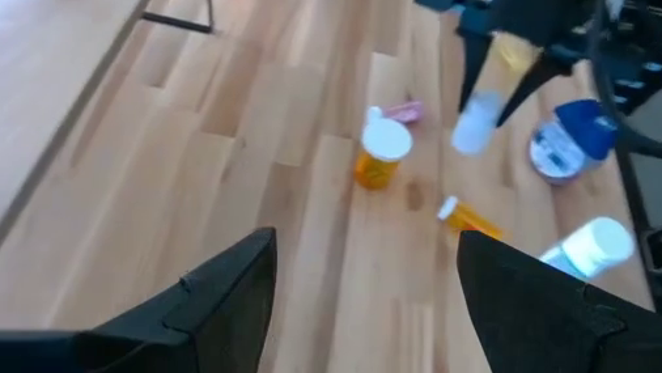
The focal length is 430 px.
From the camera, how far is the point at (x=461, y=182)? Approx. 464 mm.
The point at (x=189, y=139) — depth? Approx. 440 mm.
camera to the point at (x=75, y=84) distance pls Approx. 274 mm.
Am I right that the point at (x=298, y=50) is closer to the camera than the point at (x=204, y=364), or not? No.
Quick one: the point at (x=215, y=17) nearer the lens than the point at (x=207, y=326)? No.
